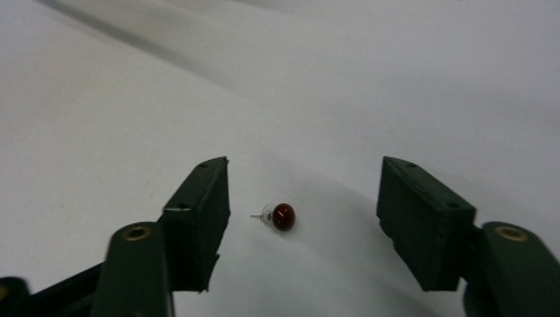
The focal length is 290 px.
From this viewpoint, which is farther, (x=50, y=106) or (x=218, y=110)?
(x=50, y=106)

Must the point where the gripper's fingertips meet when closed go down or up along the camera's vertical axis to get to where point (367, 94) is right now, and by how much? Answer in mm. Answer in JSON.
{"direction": "up", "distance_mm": 40}

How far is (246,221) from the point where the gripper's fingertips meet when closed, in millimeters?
36

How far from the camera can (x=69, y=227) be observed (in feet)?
0.47

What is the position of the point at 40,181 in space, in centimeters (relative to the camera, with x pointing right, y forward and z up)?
(-13.4, 15.9, -1.3)

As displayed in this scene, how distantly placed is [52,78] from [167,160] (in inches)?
5.08

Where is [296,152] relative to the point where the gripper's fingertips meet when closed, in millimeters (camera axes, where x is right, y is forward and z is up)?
(-1, 28, 9)

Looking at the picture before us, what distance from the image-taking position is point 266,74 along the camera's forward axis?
17.0 cm

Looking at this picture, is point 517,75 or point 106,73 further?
point 106,73

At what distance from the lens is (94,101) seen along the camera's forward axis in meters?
0.18

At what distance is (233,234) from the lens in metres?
0.13

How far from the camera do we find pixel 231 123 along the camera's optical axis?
156mm

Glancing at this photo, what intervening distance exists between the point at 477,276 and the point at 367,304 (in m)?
0.05

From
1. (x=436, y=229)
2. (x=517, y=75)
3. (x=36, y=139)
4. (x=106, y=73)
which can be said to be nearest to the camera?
(x=436, y=229)

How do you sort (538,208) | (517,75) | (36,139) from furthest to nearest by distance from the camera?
1. (36,139)
2. (517,75)
3. (538,208)

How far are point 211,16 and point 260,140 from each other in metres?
0.12

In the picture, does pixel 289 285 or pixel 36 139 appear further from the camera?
pixel 36 139

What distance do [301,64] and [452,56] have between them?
0.08m

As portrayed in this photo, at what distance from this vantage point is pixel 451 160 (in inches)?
4.95

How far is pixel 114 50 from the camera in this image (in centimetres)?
20.7

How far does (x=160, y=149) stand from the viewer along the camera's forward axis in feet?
0.51

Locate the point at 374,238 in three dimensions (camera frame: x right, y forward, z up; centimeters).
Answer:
(3.8, 11.5, -3.2)

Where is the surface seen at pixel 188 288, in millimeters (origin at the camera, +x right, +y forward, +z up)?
(-22, 70, -32)

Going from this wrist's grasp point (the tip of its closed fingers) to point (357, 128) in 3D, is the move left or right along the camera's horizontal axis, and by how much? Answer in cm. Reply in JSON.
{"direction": "right", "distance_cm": 2.9}

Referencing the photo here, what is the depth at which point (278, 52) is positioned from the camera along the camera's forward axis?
177 mm

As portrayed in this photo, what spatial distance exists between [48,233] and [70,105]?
0.09 metres
